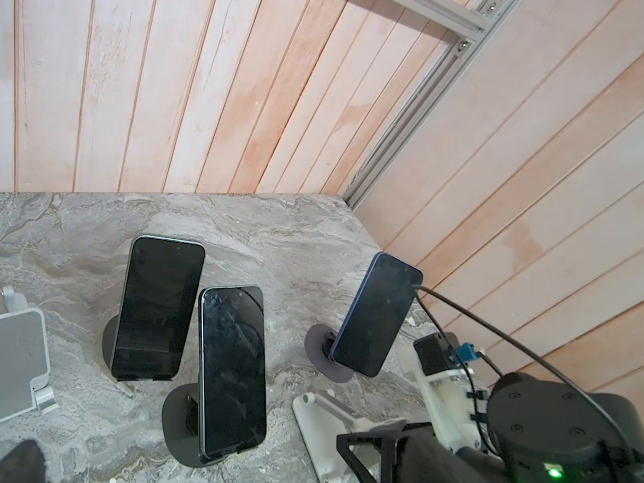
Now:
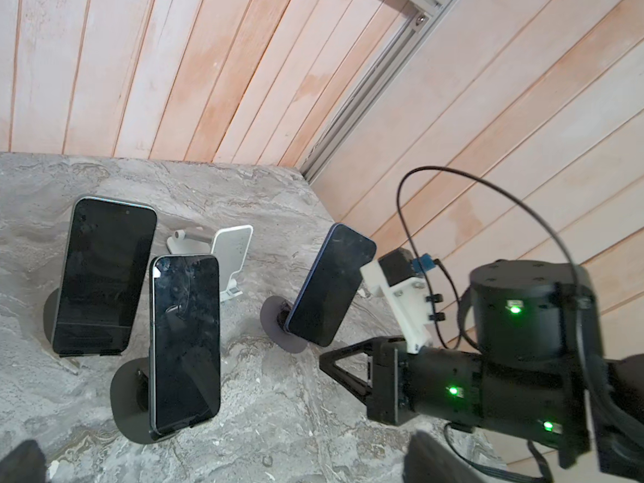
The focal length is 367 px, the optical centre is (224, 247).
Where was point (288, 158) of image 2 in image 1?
[330, 185]
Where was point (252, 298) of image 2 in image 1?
[296, 326]
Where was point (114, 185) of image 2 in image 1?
[163, 218]
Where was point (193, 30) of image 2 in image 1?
[235, 75]
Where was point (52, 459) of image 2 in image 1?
[109, 477]
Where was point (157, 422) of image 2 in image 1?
[206, 446]
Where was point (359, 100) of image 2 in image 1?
[401, 126]
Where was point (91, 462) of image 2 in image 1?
[145, 482]
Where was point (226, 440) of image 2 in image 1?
[272, 469]
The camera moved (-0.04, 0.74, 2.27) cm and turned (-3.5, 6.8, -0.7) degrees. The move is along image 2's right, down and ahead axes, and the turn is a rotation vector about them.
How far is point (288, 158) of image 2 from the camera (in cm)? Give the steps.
In image 1: (330, 185)
Lens distortion: small
Corrected for the turn = (330, 185) rotated by (3.5, -6.8, 0.7) degrees = (286, 165)
Disparity in y = 165 - 158 = 7 px, too small to triangulate
Depth by eye ~ 83.6 cm
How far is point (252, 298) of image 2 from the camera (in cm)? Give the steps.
In image 1: (296, 326)
Lens distortion: small
Corrected for the turn = (296, 326) rotated by (3.5, -6.8, 0.7) degrees = (250, 302)
Disparity in y = 302 - 298 = 4 px, too small to triangulate
Depth by eye ~ 54.0 cm
